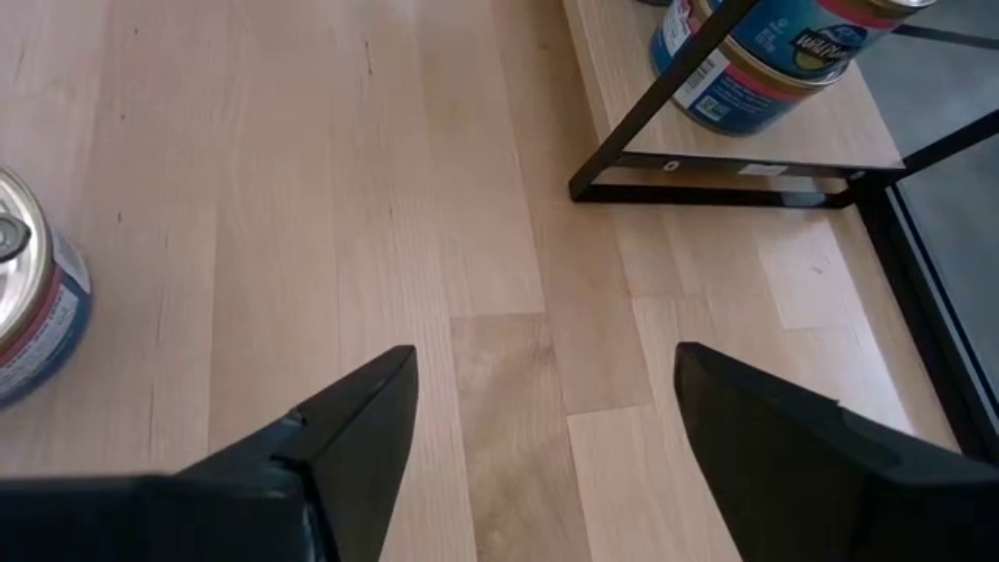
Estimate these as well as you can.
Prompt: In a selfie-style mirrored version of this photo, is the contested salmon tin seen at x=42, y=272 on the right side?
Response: Yes

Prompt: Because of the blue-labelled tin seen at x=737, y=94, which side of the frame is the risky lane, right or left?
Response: Right

